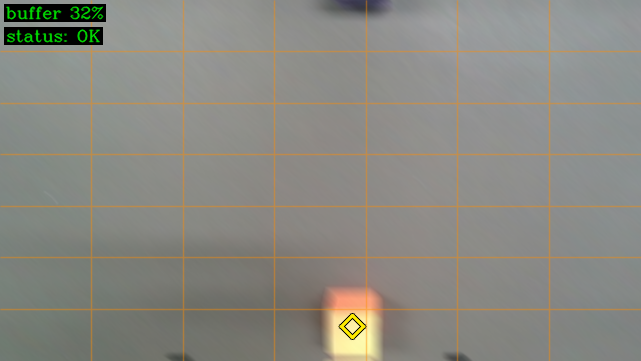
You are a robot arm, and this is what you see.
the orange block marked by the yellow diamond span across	61 mm
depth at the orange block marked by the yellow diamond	525 mm
